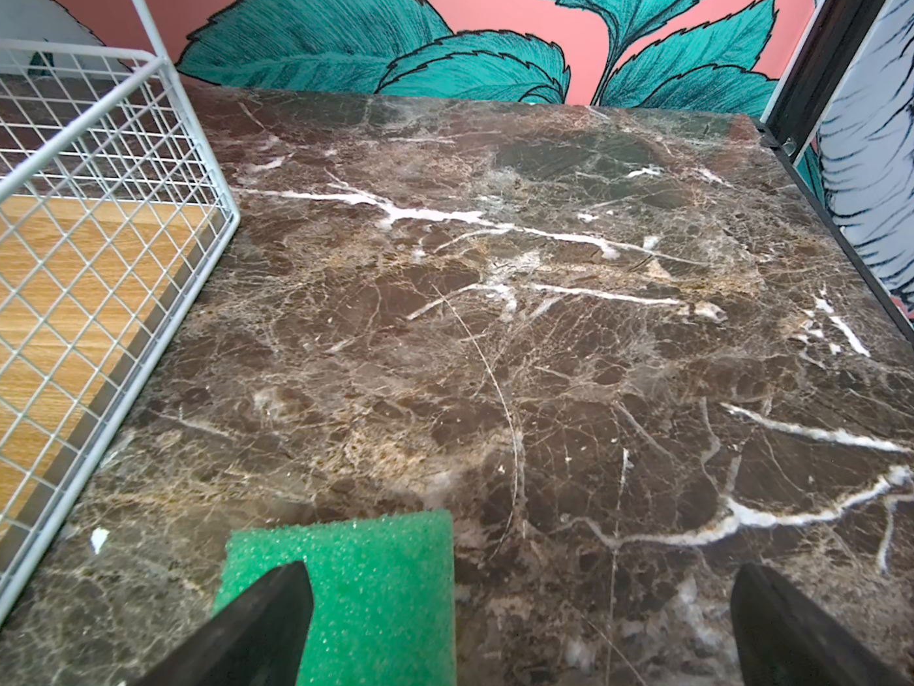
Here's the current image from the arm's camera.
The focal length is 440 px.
[INFO] the green sponge near (376, 664) relative to gripper (cm): left 4.0 / down 4.4 / forward 0.9
